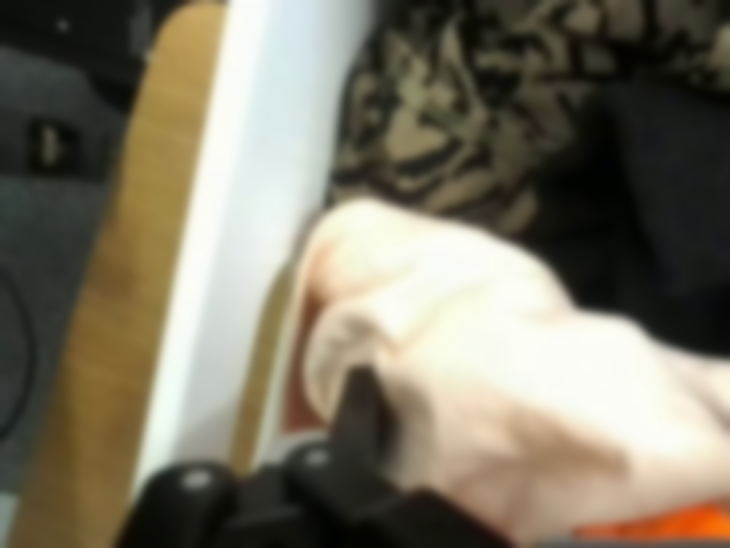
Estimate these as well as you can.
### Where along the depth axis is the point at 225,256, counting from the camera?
roughly 5.1 inches

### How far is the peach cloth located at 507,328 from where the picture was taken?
roughly 5.7 inches

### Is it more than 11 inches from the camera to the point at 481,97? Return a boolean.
false

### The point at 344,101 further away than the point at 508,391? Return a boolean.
true

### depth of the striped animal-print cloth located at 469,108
roughly 6.3 inches

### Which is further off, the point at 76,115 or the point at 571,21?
the point at 76,115

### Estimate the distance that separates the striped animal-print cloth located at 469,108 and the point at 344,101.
roughly 1.5 inches

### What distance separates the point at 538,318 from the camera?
roughly 5.7 inches

